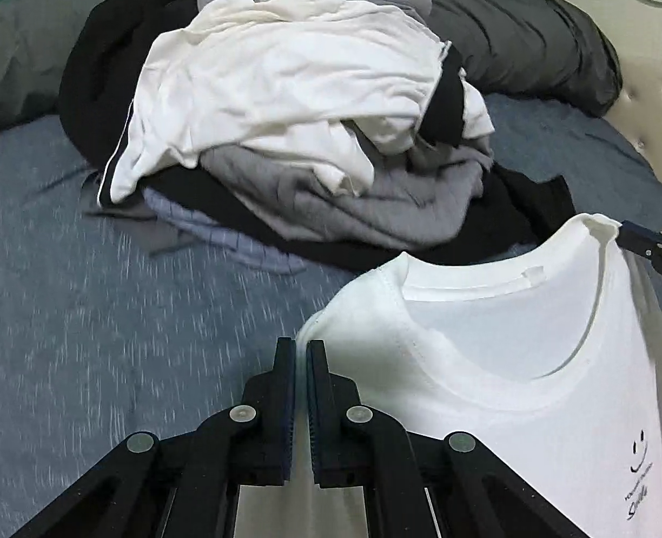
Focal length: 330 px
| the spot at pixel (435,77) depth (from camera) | 8.4 in |
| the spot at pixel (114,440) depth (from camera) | 5.4 in |
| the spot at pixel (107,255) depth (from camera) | 7.9 in |
